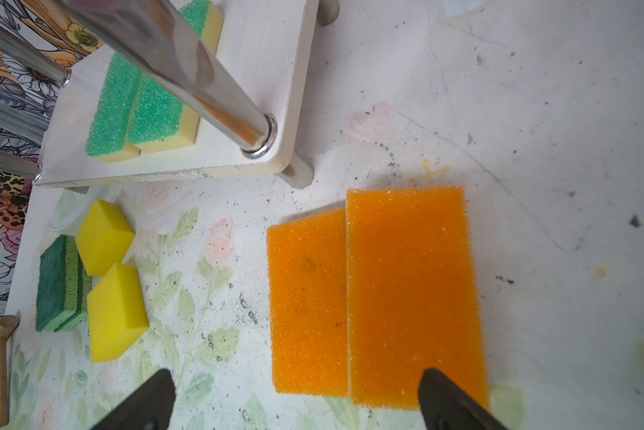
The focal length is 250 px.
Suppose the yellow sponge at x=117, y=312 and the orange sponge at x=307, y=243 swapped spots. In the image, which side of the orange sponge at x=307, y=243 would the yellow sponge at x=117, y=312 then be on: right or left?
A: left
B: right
B

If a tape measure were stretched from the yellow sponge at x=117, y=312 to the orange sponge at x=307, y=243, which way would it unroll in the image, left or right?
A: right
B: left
A

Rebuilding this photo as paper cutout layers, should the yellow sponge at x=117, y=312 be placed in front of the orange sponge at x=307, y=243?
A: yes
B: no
B

